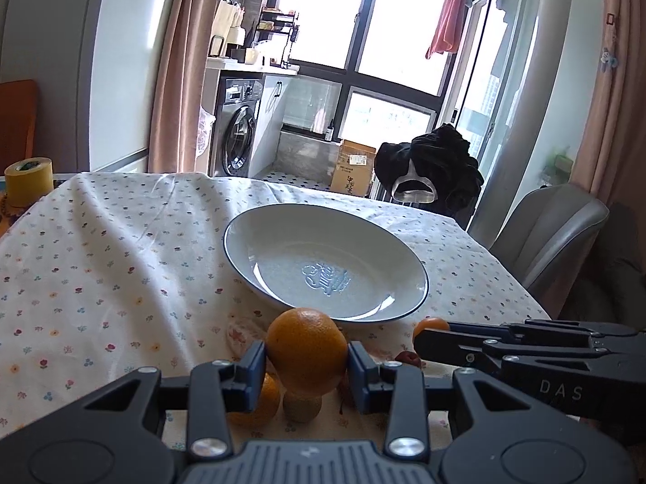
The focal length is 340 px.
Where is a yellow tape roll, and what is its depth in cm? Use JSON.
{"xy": [28, 180], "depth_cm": 33.3}
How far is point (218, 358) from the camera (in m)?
0.24
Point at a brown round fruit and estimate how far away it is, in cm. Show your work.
Location: (305, 346)
Edge pixels: (287, 310), (329, 391)
Size in pixels = √((329 - 287)² + (391 - 310)²) = 91 px
Physical size ≈ 4.0 cm
Depth = focal length × physical size / size in pixels = 340 × 4.0 / 91 = 14.9 cm
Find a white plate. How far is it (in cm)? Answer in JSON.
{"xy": [303, 255], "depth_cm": 36.9}
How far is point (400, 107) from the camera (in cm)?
254.6
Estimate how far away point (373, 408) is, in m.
0.10
